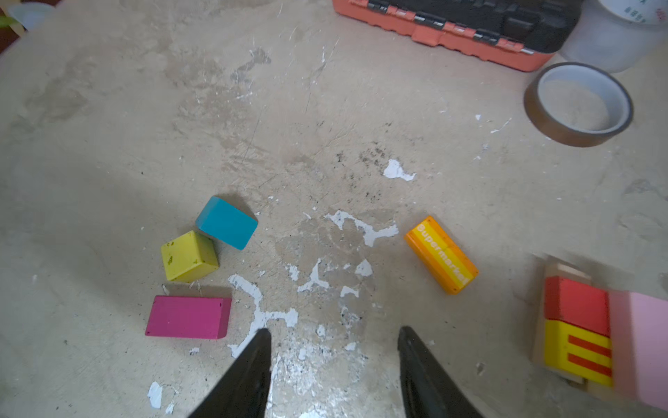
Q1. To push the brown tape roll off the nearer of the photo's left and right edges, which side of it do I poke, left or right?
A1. left

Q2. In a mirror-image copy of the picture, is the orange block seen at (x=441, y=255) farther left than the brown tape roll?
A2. no

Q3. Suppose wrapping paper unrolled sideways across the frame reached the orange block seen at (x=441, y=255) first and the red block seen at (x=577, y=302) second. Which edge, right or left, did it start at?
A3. left

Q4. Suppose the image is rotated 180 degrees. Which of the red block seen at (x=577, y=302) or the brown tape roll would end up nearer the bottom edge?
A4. the brown tape roll

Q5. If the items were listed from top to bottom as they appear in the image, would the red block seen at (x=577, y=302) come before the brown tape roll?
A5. no

